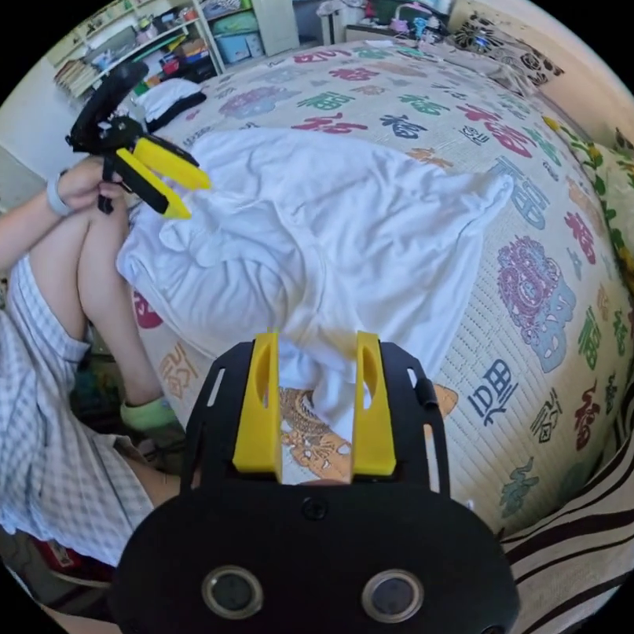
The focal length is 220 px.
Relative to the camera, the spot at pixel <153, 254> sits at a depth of 254mm.
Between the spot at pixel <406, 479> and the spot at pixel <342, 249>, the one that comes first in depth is the spot at pixel <406, 479>.
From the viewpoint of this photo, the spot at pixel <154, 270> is 248mm away.
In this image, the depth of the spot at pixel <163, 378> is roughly 222mm.
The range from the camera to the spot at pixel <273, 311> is 217mm.
